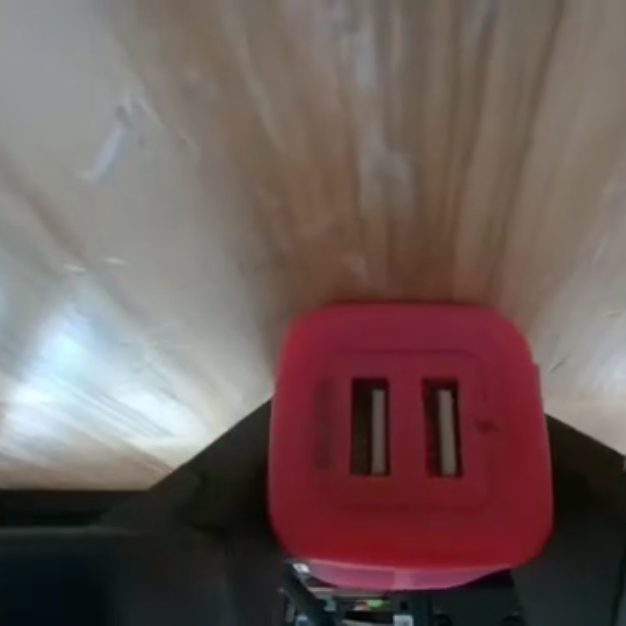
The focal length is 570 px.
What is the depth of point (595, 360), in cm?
8.9
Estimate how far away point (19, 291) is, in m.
0.074
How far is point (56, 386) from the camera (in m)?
0.106
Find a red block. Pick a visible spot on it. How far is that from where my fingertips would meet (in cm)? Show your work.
Where the fingertips would meet: at (395, 417), depth ≈ 11.0 cm
Red block: at (409, 437), depth ≈ 6.7 cm
Forward = object depth - fingertip depth = 6.7 - 11.0 = -4.3 cm
Right of the fingertips ≈ -0.2 cm
Down from the fingertips ≈ -0.5 cm
Distance = √(forward² + right² + down²) = √((-4.3)² + (-0.2)² + (-0.5)²) = 4.3 cm
